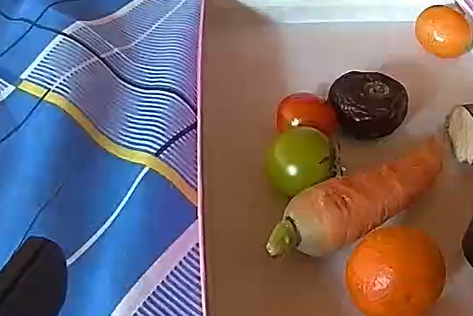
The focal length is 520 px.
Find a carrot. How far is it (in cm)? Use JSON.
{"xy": [331, 214], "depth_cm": 19.9}
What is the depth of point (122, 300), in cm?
18.8
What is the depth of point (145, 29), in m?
0.354
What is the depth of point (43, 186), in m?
0.232
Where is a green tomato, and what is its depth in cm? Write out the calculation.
Pixel: (298, 160)
Opposite edges: (266, 174), (331, 141)
Apparent size = √((331 - 266)² + (174 - 141)²) = 73 px
Physical size ≈ 3.2 cm
Depth = focal length × physical size / apparent size = 520 × 3.2 / 73 = 22.8 cm
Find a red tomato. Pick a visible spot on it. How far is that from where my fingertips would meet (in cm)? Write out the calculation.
Where the fingertips would meet: pixel (281, 223), depth ≈ 13.1 cm
Red tomato: pixel (298, 110), depth ≈ 25.7 cm
Ahead = object depth - fingertip depth = 25.7 - 13.1 = 12.6 cm
Right of the fingertips ≈ 0.8 cm
Down from the fingertips ≈ -2.3 cm
Straight-line distance = √(ahead² + right² + down²) = √(12.6² + 0.8² + (-2.3)²) = 12.8 cm
